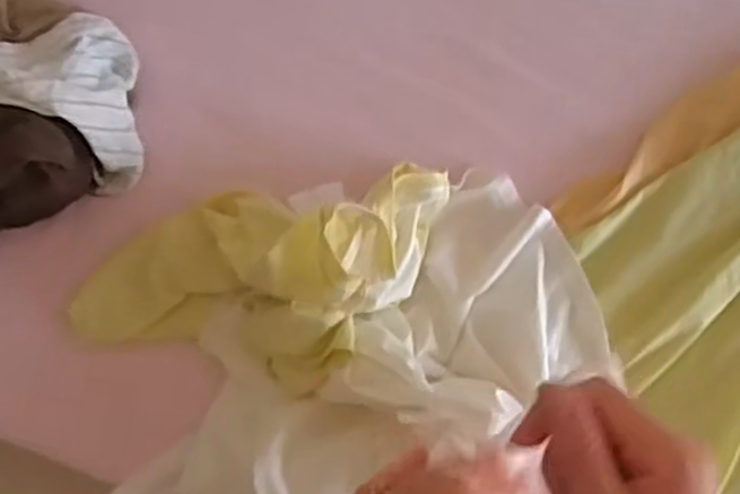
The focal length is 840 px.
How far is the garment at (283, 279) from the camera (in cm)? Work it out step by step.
Edges: (68, 315), (424, 256)
True size ≈ 30.4 cm
Apparent size = √((424 − 68)² + (315 − 256)²) = 361 px
Depth = focal length × true size ÷ apparent size = 840 × 30.4 ÷ 361 = 70.7 cm
